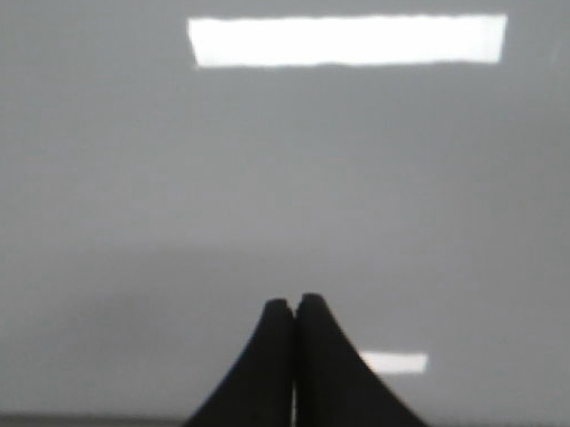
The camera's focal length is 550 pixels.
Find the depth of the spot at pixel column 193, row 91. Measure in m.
0.228 metres.
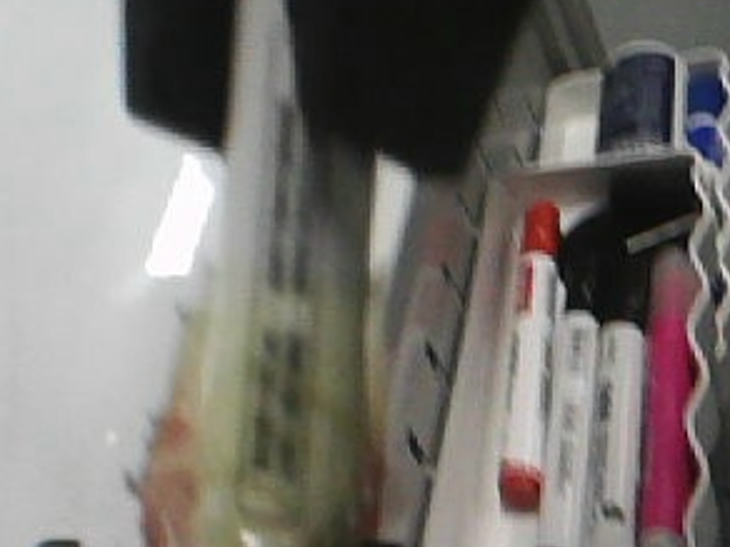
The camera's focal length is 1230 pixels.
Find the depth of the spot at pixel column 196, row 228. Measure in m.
0.279 metres.
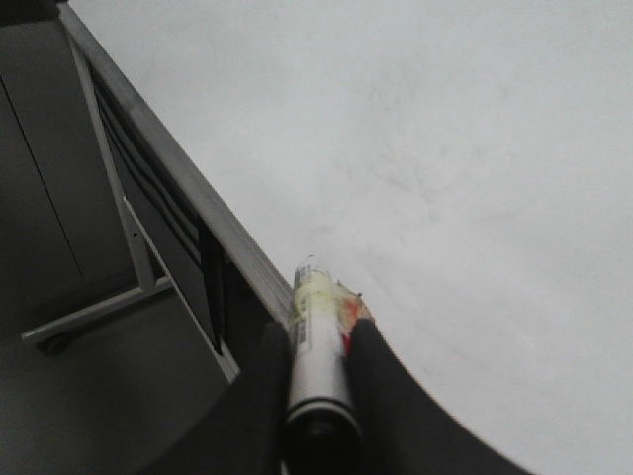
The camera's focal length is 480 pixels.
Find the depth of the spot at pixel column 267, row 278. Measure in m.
0.293 metres.
